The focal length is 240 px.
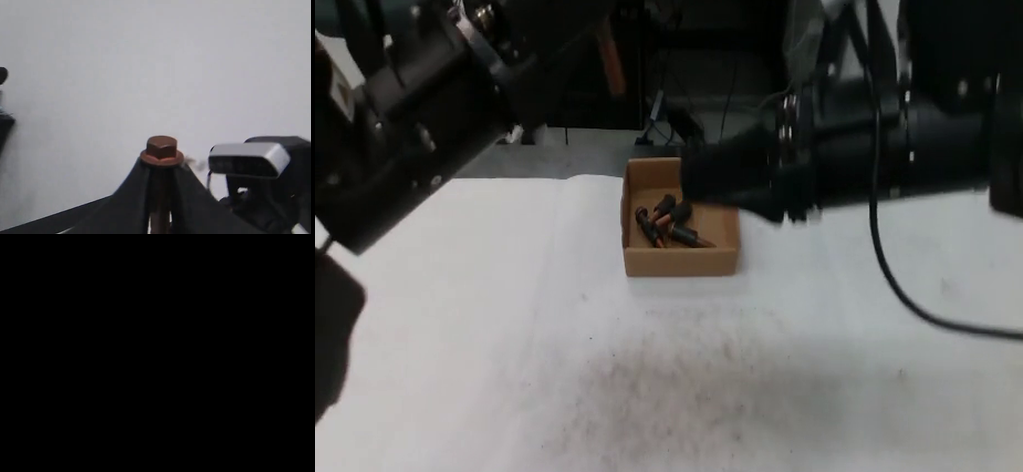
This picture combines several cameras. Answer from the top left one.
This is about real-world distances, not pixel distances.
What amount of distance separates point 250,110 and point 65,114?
590 mm

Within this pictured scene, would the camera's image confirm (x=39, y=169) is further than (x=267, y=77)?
Yes

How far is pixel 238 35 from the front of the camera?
0.601m

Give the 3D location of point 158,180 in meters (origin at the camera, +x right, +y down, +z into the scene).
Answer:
(0.001, 0.033, 0.106)

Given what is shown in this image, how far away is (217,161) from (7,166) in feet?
2.668

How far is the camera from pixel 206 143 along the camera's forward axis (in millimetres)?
649

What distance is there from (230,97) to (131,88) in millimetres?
296

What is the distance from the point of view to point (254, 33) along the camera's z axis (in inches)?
23.08

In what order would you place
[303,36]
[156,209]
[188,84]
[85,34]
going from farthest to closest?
[85,34] → [188,84] → [303,36] → [156,209]

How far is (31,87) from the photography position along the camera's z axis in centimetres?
83.8

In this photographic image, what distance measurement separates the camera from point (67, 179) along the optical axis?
840 mm

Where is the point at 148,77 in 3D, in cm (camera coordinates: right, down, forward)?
(-2.2, -8.6, 72.0)

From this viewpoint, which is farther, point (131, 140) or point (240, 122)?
point (131, 140)

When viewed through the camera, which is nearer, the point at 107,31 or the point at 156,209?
the point at 156,209

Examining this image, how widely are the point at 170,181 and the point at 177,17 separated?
0.635m

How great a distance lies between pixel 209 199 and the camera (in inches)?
3.10

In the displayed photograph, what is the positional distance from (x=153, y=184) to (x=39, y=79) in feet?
2.756

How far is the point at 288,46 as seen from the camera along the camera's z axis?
55.5 centimetres

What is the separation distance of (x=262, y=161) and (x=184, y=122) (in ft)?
1.504

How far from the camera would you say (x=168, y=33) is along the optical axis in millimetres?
687

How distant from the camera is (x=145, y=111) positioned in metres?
0.726

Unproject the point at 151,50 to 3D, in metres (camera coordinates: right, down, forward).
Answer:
(-0.012, -0.168, 0.713)

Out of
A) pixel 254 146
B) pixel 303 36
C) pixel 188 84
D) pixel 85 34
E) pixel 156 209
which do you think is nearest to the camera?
pixel 156 209
